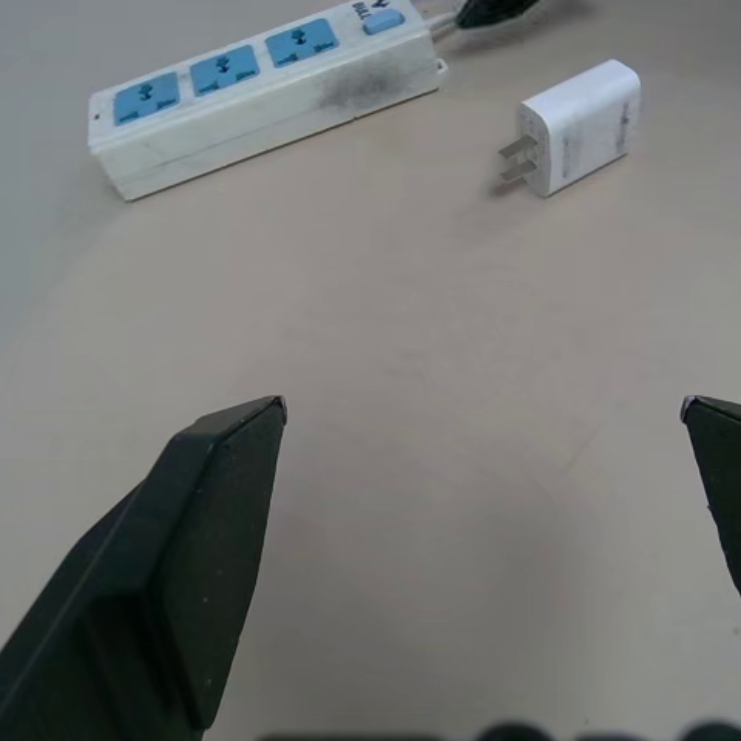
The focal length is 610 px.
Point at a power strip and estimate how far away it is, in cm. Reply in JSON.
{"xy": [343, 62], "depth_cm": 26.5}
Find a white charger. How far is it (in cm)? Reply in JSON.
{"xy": [576, 127], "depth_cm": 22.2}
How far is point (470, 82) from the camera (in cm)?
28.6
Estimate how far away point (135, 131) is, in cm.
25.7
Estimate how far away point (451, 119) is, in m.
0.27
